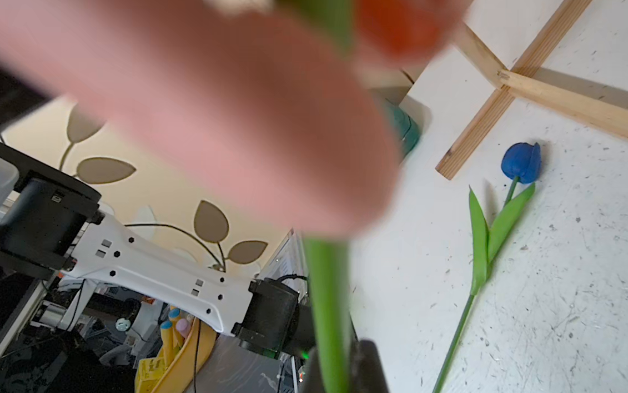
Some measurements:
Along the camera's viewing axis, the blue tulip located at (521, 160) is 37 cm out.
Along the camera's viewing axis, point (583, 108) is 32 cm out.
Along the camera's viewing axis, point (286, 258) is 81 cm out.
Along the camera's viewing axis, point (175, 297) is 48 cm out.
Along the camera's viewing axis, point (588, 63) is 37 cm out.
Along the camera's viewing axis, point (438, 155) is 53 cm out.
